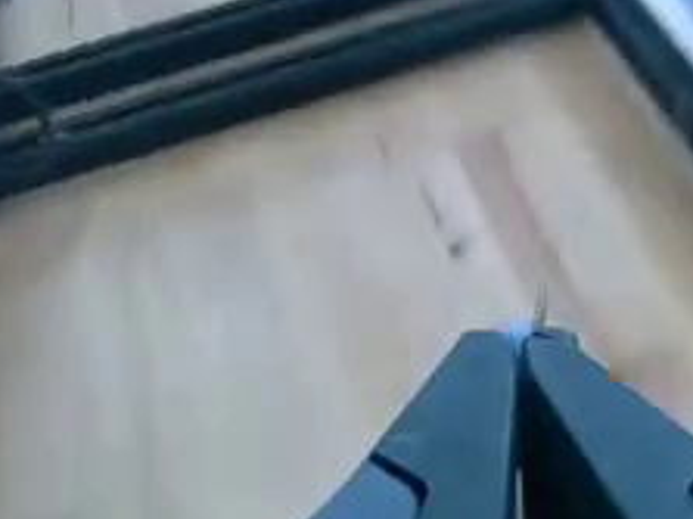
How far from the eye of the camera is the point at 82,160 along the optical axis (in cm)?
47.9

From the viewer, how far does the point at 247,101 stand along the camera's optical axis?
48.0 centimetres

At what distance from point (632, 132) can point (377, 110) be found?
11.8 cm

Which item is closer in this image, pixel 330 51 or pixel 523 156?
pixel 523 156

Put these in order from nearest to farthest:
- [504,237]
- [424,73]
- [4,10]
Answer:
[504,237] → [424,73] → [4,10]

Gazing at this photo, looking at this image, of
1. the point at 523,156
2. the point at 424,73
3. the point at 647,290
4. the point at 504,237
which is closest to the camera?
the point at 647,290

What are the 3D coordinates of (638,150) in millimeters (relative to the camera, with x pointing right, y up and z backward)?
(127, 47, -430)

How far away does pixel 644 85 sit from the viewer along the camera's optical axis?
1.477ft

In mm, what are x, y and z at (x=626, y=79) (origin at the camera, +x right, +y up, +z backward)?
(131, 84, -460)

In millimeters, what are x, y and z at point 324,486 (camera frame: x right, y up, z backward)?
(-6, -78, -357)

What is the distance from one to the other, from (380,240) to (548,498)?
33.9 cm

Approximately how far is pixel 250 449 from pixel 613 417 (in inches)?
11.80

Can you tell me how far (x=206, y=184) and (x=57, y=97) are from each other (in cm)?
9.2

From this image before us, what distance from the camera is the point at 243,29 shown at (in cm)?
49.9

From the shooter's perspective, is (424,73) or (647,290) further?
(424,73)

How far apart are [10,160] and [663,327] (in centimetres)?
29.7

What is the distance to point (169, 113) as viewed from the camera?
1.562 ft

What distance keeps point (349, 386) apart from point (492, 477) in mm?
310

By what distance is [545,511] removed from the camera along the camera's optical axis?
3.44 inches

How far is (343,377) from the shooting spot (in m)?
0.384

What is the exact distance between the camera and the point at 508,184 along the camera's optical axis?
0.431 metres

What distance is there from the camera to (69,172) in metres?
0.480

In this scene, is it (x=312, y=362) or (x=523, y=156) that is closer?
(x=312, y=362)
